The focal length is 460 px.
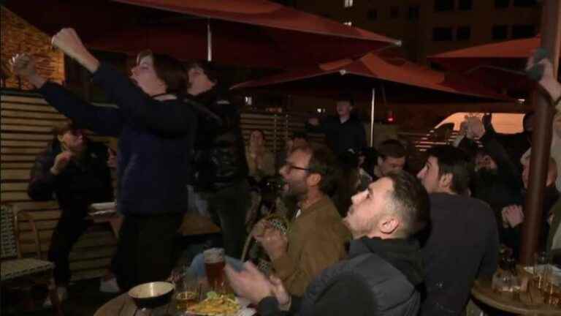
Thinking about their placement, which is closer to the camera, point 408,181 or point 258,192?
point 408,181

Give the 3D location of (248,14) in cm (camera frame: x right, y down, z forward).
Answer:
(-22, -101, 325)

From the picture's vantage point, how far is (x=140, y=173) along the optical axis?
264cm

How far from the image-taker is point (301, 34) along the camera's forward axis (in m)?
3.69

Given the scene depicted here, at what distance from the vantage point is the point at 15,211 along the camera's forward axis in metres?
4.70

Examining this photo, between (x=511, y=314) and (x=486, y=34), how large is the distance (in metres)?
37.9

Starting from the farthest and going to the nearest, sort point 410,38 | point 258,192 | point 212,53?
1. point 410,38
2. point 258,192
3. point 212,53

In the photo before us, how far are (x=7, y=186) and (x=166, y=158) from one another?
3581mm

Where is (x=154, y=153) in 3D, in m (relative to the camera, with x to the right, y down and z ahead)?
(-0.73, -0.03, 2.66)

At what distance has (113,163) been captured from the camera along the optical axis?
569cm

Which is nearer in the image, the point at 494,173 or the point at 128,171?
the point at 128,171

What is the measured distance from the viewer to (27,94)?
5.40 m

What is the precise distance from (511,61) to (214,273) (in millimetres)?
4872

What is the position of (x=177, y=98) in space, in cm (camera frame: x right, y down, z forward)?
(-63, -36, 281)

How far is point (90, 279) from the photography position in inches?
230

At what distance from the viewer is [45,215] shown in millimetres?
5535

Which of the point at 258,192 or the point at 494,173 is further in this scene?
the point at 258,192

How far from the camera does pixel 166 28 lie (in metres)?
4.56

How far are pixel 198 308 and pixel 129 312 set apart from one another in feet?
1.13

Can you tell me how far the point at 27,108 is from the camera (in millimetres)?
5398

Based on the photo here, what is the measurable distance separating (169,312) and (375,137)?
9.11 meters

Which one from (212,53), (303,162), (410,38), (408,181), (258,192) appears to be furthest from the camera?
(410,38)

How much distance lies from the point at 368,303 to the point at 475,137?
4781 millimetres
